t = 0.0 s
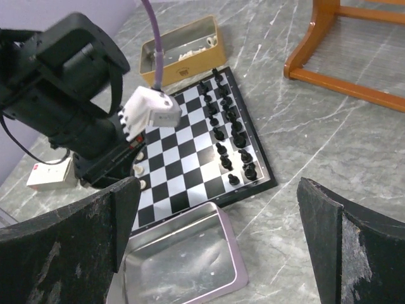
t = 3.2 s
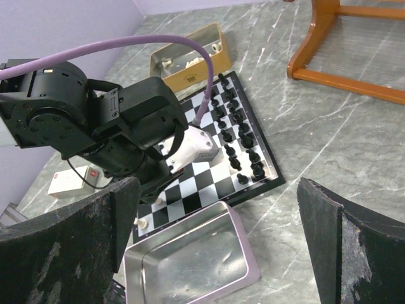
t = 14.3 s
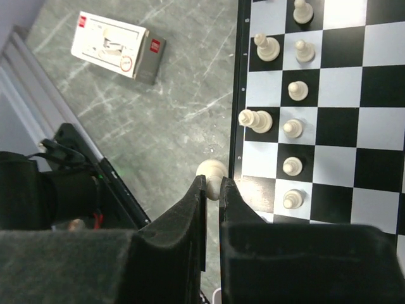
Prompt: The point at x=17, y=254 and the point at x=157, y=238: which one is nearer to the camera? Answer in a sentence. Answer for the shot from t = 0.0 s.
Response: Between the point at x=157, y=238 and the point at x=17, y=254, the nearer to the camera turns out to be the point at x=17, y=254.

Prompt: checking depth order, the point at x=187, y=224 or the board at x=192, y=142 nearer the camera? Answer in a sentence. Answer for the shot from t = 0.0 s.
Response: Comparing the point at x=187, y=224 and the board at x=192, y=142, the smaller distance from the camera belongs to the point at x=187, y=224.

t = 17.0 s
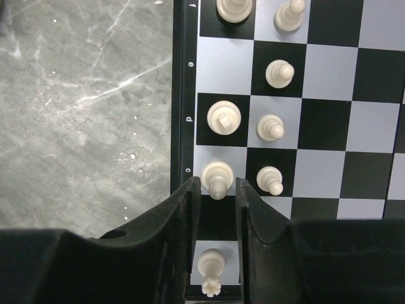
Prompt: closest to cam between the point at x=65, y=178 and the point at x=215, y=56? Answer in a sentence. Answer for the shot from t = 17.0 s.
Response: Comparing the point at x=65, y=178 with the point at x=215, y=56, the nearer to the camera is the point at x=215, y=56.

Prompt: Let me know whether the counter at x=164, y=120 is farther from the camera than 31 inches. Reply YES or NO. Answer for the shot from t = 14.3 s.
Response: NO.

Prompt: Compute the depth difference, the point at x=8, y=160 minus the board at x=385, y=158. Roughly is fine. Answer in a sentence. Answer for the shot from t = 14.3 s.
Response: Subtracting the depth of the board at x=385, y=158 from that of the point at x=8, y=160 gives 3 inches.

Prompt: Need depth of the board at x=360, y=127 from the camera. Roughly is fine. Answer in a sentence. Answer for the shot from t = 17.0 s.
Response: Measured from the camera, the board at x=360, y=127 is 6 inches away.

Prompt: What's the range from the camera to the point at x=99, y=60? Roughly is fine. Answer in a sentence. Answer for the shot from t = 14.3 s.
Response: The camera sees the point at x=99, y=60 at a depth of 13 inches.

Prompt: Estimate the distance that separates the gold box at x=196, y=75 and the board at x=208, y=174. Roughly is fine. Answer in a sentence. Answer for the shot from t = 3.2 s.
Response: The direct distance between the gold box at x=196, y=75 and the board at x=208, y=174 works out to 10 inches.

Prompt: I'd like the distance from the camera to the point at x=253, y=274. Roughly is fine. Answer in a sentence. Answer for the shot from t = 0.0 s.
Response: The z-distance from the camera to the point at x=253, y=274 is 15 inches.

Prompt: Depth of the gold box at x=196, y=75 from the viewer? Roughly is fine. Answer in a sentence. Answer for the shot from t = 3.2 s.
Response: The gold box at x=196, y=75 sits 24 inches from the camera.

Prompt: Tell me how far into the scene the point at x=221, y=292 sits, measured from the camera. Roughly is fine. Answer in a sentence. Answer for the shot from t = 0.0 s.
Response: The camera sees the point at x=221, y=292 at a depth of 14 inches.

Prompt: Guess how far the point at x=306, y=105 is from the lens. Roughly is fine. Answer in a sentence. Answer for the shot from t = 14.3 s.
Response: From the lens, the point at x=306, y=105 is about 9 inches away.

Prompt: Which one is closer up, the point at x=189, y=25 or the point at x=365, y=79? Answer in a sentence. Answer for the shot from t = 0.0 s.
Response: Of the point at x=365, y=79 and the point at x=189, y=25, the one nearer the lens is the point at x=365, y=79.

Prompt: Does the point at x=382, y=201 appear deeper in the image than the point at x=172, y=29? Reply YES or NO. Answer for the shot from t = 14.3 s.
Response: NO.

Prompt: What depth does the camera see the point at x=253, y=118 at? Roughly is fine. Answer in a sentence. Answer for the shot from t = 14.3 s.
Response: The depth of the point at x=253, y=118 is 8 inches.

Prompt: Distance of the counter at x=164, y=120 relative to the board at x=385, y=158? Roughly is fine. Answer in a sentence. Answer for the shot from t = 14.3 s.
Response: As the crow flies, the board at x=385, y=158 to the counter at x=164, y=120 is 9 inches.

